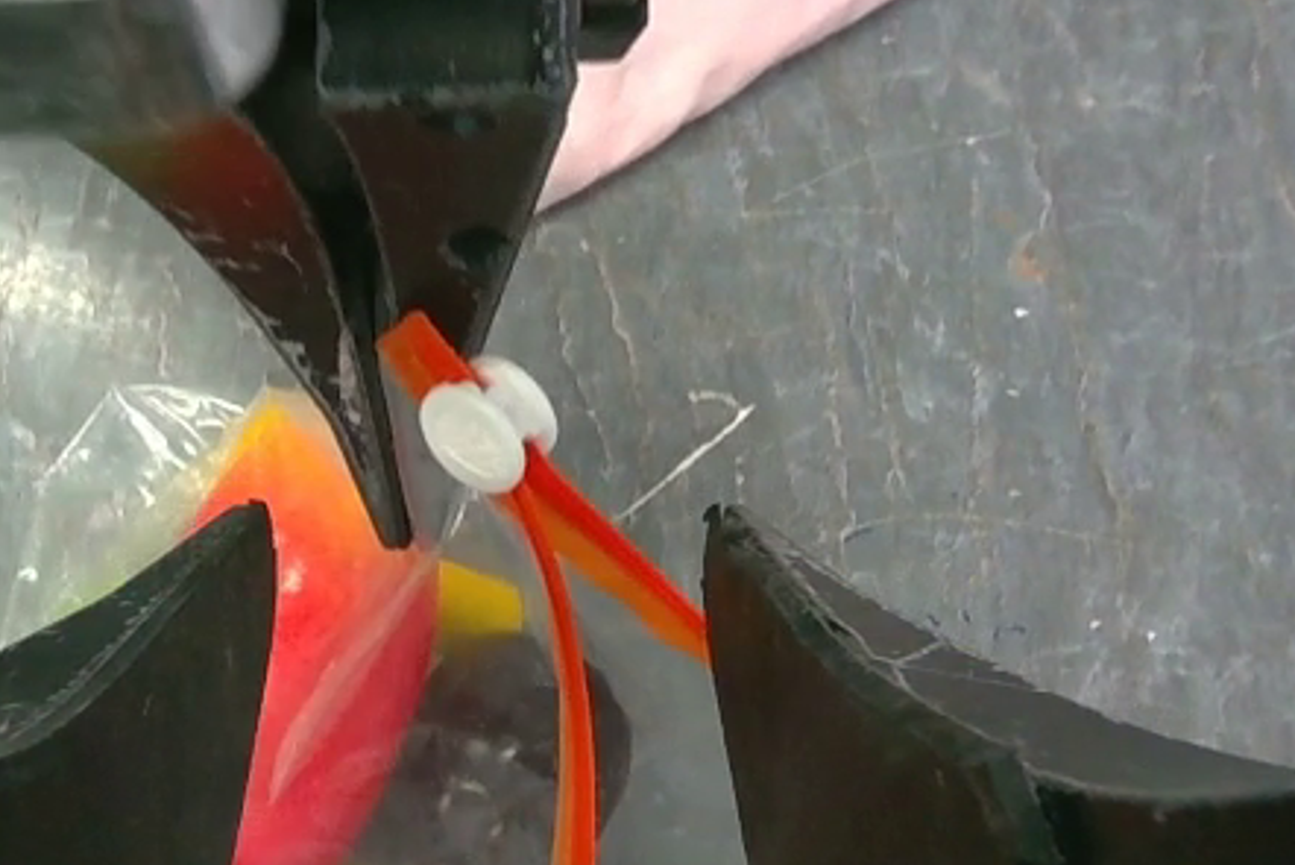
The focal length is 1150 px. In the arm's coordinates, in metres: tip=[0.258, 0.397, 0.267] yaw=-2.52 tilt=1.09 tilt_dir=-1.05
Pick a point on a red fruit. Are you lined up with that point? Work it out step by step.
Red fruit: at (355, 620)
Going straight down, the gripper lands at: (444, 538)
Gap right in the image ≈ -0.011 m
Gap up in the image ≈ -0.013 m
Image right, in the arm's axes = (cos(yaw), sin(yaw)) = (cos(-2.52), sin(-2.52)) = (-0.813, -0.582)
Image up, in the arm's axes = (-sin(yaw), cos(yaw)) = (0.582, -0.813)
Move = gap right × image right + gap up × image up = -0.011 × (-0.813, -0.582) + (-0.013) × (0.582, -0.813) = (0.001, 0.017) m
Goal = tip + move = (0.258, 0.397) + (0.001, 0.017) = (0.259, 0.414) m
Length of the move = √(0.001² + 0.017²) = 0.017 m
Lined up (within 0.02 m)? 0.017 < 0.02, so yes
